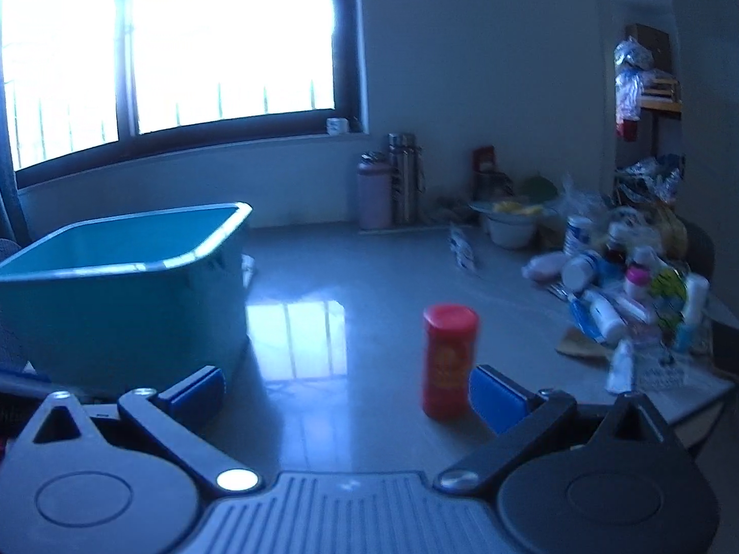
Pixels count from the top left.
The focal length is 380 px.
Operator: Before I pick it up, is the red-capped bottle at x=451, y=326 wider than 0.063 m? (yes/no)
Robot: no
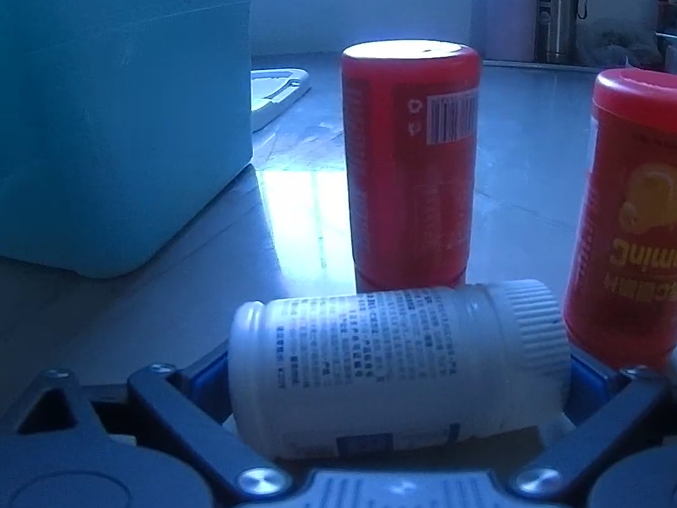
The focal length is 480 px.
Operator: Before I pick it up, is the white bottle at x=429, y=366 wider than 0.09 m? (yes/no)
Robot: no
